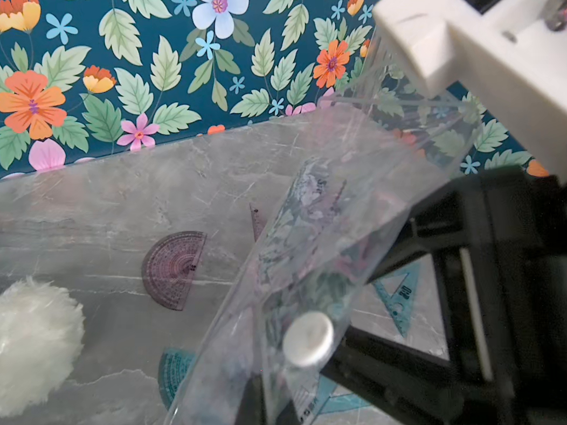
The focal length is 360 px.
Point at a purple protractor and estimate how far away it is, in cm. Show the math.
Position in the image: (173, 257)
Endpoints: (157, 302), (181, 232)
Size in pixels = sqrt((181 - 157)^2 + (302 - 232)^2) = 74 px
Actual size: about 8.3 cm
Distance = focal length * actual size / size in pixels = 360 * 8.3 / 74 = 40.4 cm
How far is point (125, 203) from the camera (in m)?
0.45
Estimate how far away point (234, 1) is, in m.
0.51
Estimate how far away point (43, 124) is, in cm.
46.2
